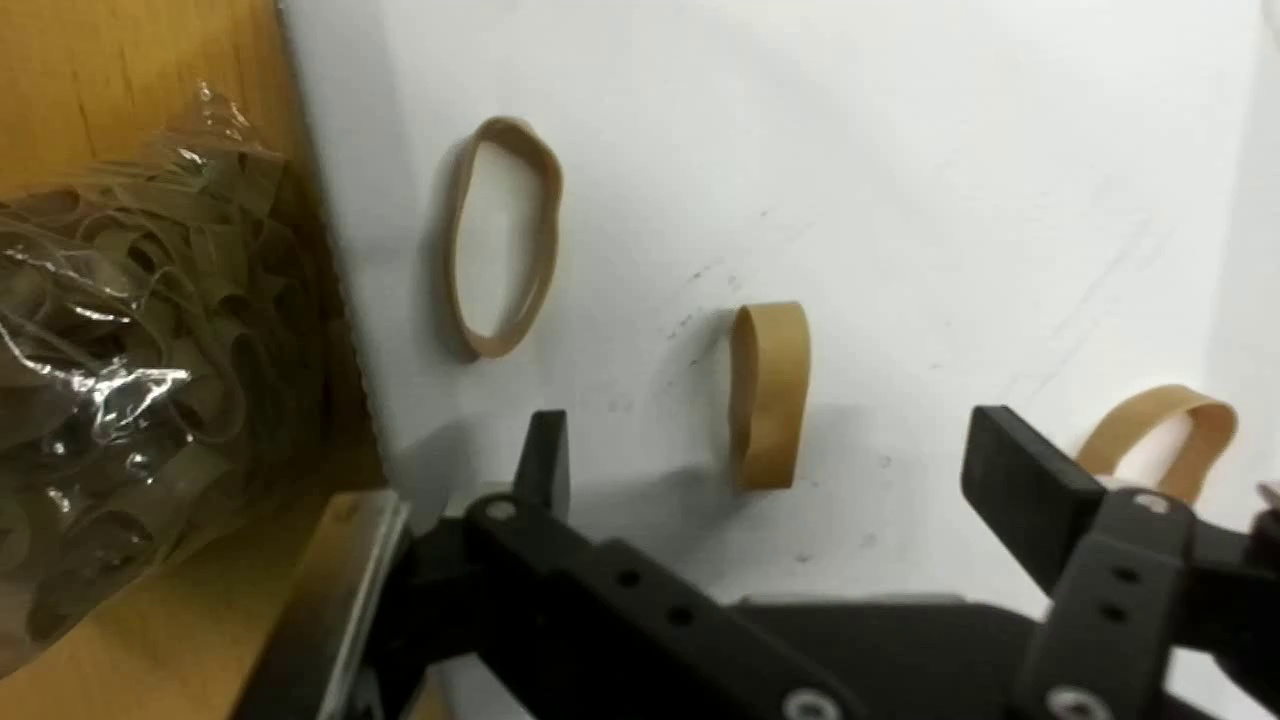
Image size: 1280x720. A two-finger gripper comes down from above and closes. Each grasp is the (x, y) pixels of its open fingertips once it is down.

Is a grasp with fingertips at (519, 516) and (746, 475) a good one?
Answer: No

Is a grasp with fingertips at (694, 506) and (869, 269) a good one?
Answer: No

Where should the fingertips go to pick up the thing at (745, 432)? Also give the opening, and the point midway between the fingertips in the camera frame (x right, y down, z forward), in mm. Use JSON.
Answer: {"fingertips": [[690, 395], [832, 392]], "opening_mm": 38, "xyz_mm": [32, 9, 191]}

